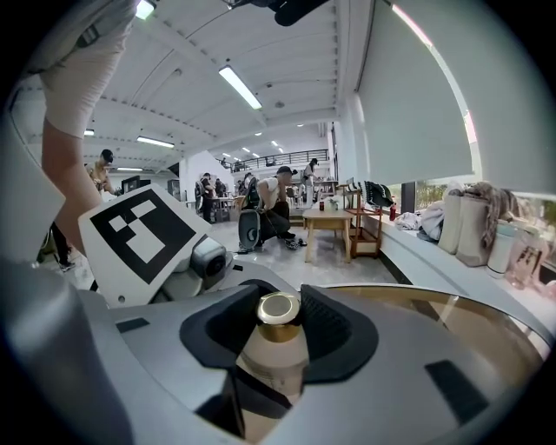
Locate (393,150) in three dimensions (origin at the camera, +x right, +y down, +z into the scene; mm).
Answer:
(1255, -769, 1073)

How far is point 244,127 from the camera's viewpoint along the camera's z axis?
137.79 inches

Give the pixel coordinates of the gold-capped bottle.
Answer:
(274,355)

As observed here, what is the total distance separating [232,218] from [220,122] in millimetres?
3071

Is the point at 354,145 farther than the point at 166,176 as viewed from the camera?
No

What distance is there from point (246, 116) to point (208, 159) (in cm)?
269.6

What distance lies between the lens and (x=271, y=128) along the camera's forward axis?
330.3 cm

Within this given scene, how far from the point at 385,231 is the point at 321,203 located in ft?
2.757

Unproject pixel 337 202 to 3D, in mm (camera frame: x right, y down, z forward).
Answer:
(802, -243, 1706)

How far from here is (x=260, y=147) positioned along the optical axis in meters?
4.682

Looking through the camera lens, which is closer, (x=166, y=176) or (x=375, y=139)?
(x=375, y=139)

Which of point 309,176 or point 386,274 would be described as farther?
point 309,176

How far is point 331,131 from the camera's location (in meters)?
4.028

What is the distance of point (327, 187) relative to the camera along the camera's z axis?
3.664m

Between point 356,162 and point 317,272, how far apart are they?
193.3cm

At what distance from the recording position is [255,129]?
134.68 inches

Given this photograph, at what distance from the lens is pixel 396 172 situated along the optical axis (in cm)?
107.3

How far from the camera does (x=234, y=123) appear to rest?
10.891ft
